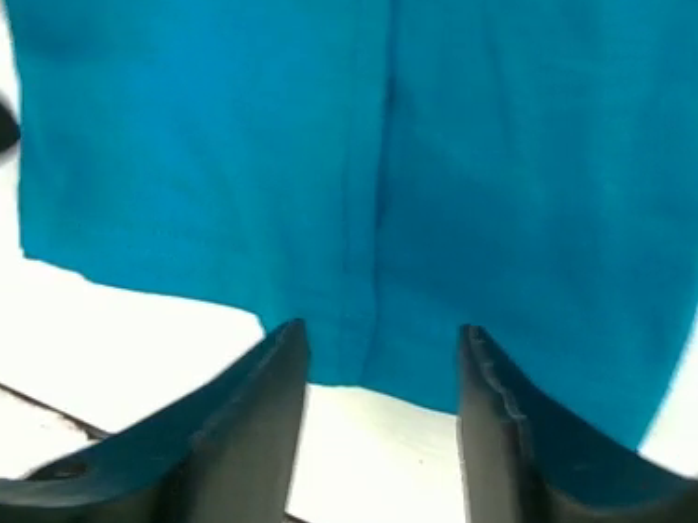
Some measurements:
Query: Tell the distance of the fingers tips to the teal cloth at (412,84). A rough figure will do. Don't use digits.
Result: seven centimetres
